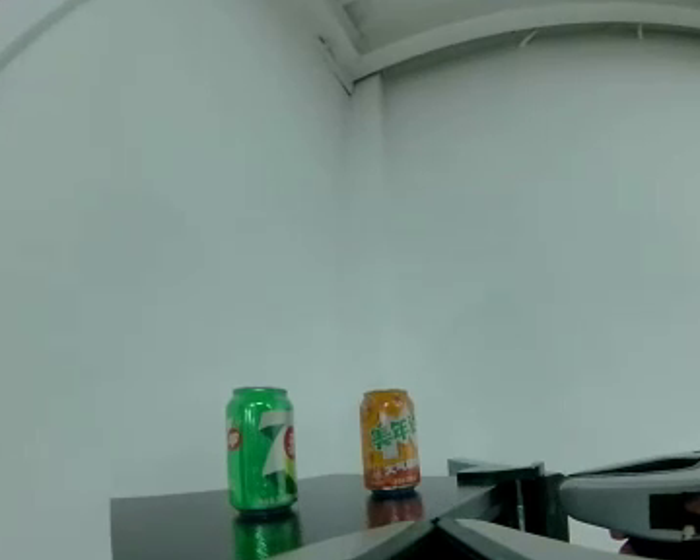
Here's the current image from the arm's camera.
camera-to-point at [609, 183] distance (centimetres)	69.1
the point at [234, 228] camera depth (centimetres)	63.8
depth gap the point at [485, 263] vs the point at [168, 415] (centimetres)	37.0
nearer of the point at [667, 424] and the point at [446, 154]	point at [667, 424]
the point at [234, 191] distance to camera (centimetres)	66.8
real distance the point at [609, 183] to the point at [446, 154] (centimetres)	54.4
